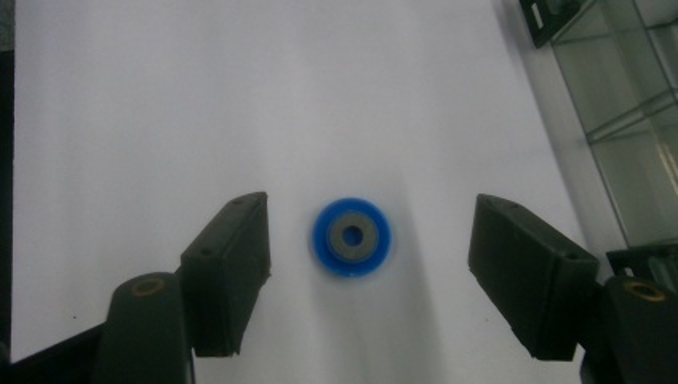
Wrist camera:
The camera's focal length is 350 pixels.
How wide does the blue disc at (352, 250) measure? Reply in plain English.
The width of the blue disc at (352, 250) is 1.2 inches.
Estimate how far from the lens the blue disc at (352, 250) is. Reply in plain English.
Looking through the camera, the blue disc at (352, 250) is about 5.0 inches away.
